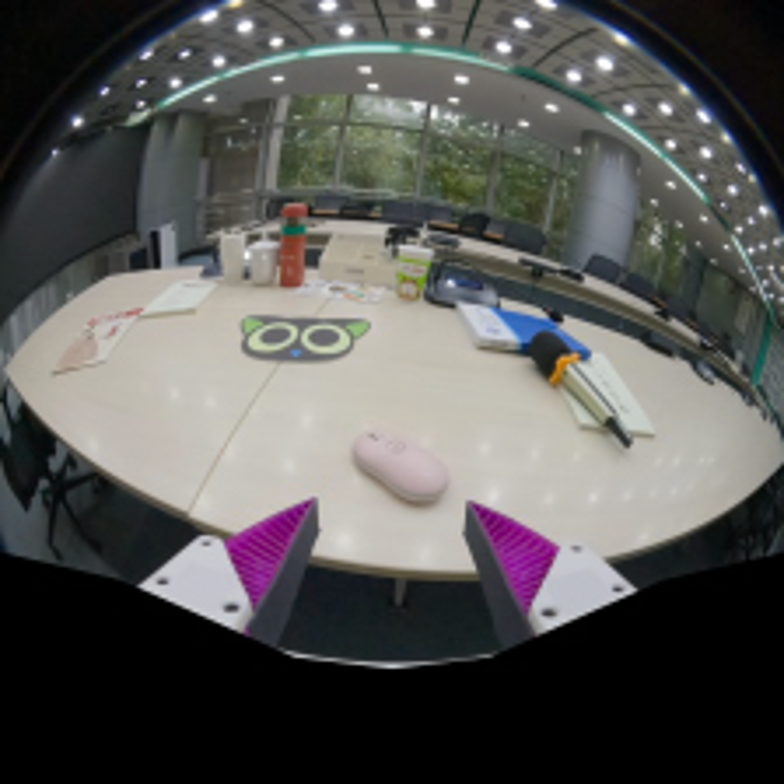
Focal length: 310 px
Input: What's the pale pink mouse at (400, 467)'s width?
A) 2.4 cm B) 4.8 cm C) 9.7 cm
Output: B) 4.8 cm
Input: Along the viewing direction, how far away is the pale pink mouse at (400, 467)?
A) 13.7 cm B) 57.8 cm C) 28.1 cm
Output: C) 28.1 cm
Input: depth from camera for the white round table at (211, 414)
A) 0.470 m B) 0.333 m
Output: B) 0.333 m
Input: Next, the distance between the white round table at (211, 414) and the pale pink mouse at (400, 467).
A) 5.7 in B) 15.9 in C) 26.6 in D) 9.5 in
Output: D) 9.5 in
